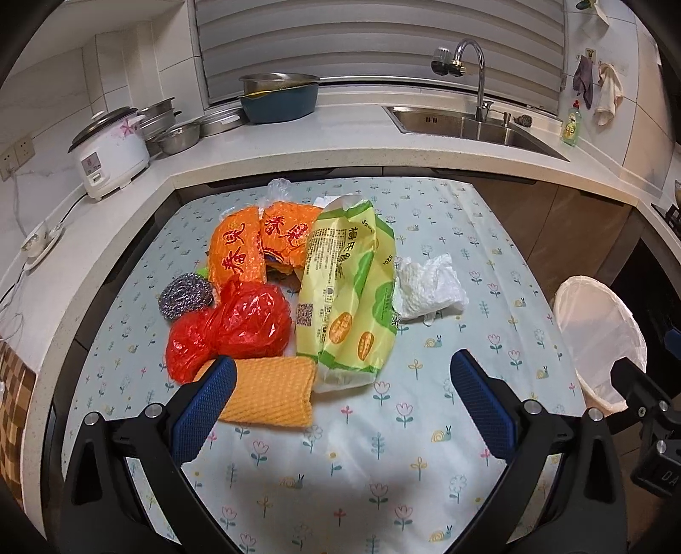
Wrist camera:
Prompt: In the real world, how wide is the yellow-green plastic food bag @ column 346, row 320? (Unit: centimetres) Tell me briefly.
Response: Approximately 9.1 cm.

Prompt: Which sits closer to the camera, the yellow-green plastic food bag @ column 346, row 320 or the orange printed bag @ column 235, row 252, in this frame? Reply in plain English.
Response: The yellow-green plastic food bag, by the look of it.

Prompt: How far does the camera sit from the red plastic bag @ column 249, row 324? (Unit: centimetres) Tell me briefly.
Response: Roughly 22.0 cm.

